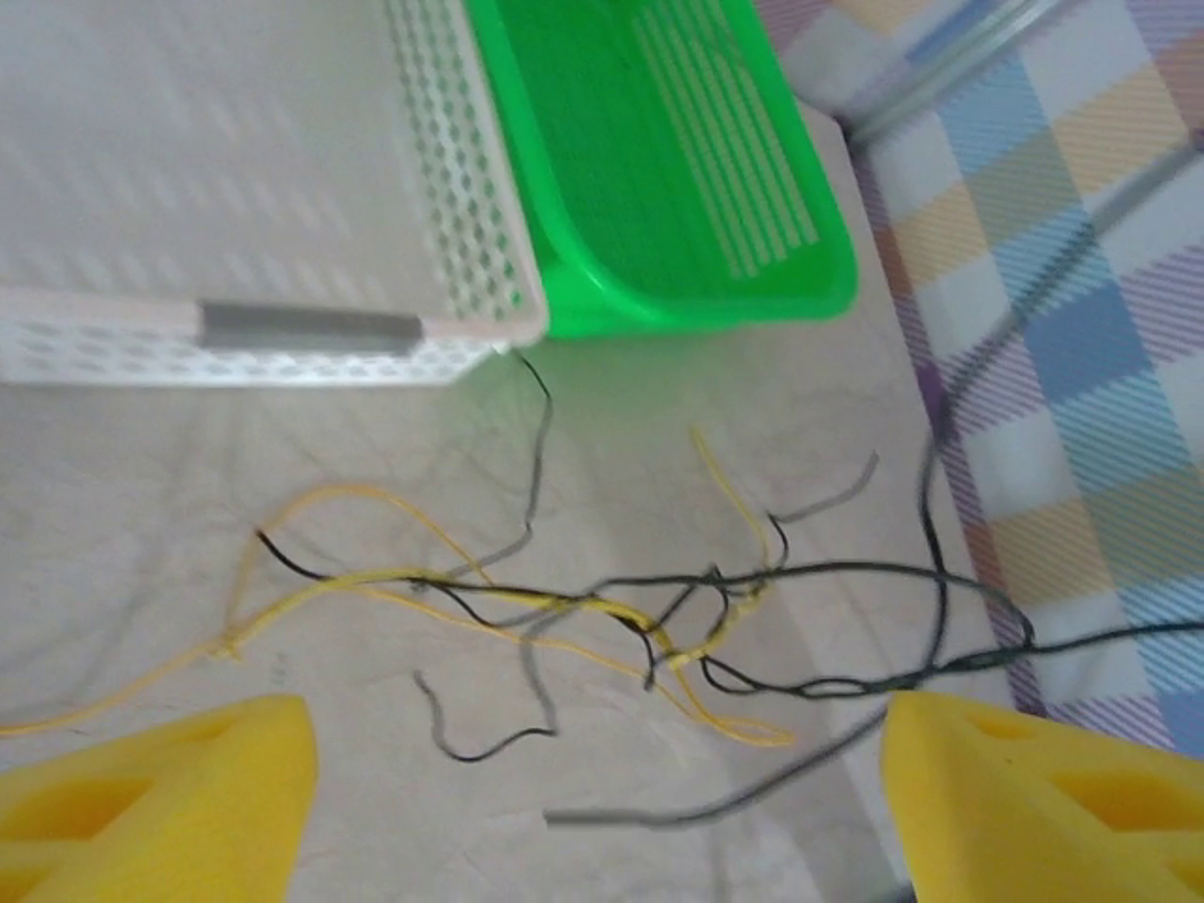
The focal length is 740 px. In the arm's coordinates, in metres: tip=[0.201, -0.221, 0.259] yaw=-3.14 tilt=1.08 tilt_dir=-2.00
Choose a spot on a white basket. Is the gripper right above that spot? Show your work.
White basket: pixel (471, 207)
Spot straight below the gripper: (185, 796)
Gap right in the picture ~ 0.058 m
Gap up in the picture ~ 0.267 m
Picture right, in the arm's axes = (cos(yaw), sin(yaw)) = (cos(-3.14), sin(-3.14)) = (-1.000, -0.002)
Picture up, in the arm's axes = (-sin(yaw), cos(yaw)) = (0.002, -1.000)
Move = gap right * picture right + gap up * picture up = 0.058 * (-1.000, -0.002) + 0.267 * (0.002, -1.000) = (-0.057, -0.267) m
New position = tip + move = (0.201, -0.221) + (-0.057, -0.267) = (0.144, -0.488) m
Distance to move = sqrt((-0.057)**2 + (-0.267)**2) = 0.273 m
Lined up (within 0.02 m)? 0.273 >= 0.02, so no
